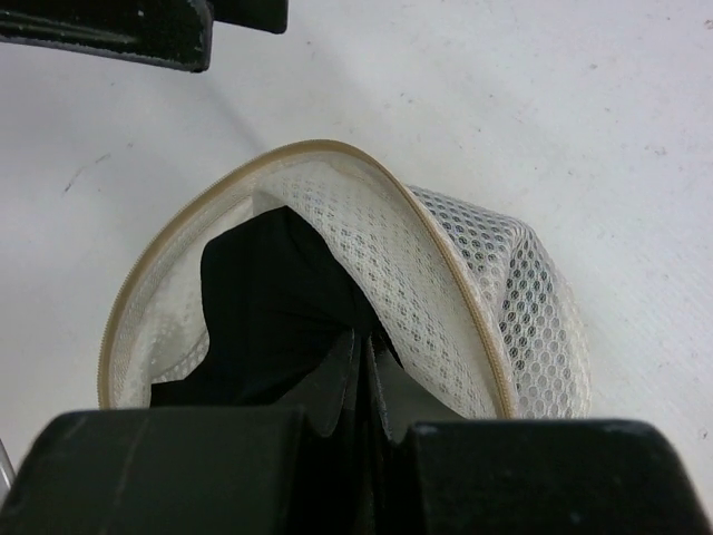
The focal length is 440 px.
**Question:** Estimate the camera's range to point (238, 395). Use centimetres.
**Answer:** That's 15.4 cm.

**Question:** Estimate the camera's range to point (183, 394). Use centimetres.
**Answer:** That's 16.2 cm.

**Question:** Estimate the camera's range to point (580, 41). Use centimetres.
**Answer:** That's 29.9 cm.

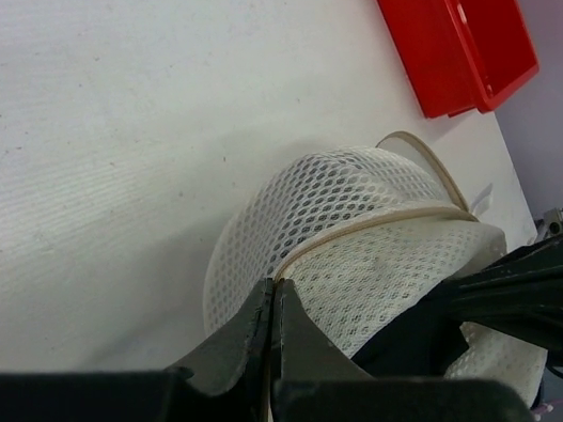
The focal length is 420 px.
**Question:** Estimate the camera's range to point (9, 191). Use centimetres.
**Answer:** That's 20.4 cm.

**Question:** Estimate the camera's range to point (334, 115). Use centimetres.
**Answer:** That's 38.4 cm.

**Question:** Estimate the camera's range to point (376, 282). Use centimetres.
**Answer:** That's 15.0 cm.

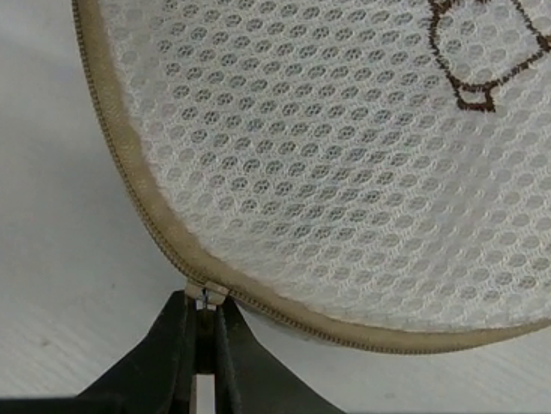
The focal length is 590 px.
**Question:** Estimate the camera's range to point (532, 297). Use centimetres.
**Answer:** That's 13.8 cm.

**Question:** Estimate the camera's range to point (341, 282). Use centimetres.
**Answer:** That's 13.1 cm.

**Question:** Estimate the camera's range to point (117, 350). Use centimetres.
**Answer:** That's 25.4 cm.

